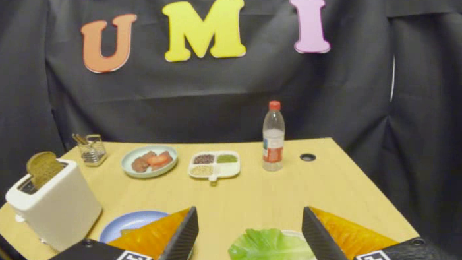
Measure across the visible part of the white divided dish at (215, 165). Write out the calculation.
Actual span ≈ 16.8 cm
Edge pixels: (187, 167), (241, 165)
Span in the image = sqrt((241 - 187)^2 + (167 - 165)^2) = 54 px
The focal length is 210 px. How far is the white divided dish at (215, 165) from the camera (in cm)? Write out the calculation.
Distance from the camera = focal length * actual span / span in the image = 210 * 16.8 / 54 = 65.3 cm
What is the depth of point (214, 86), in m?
0.891
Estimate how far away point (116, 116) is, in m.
0.853
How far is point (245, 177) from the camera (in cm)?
59.3
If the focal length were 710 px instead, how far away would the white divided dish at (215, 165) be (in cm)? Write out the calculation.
Distance from the camera = focal length * actual span / span in the image = 710 * 16.8 / 54 = 220.9 cm
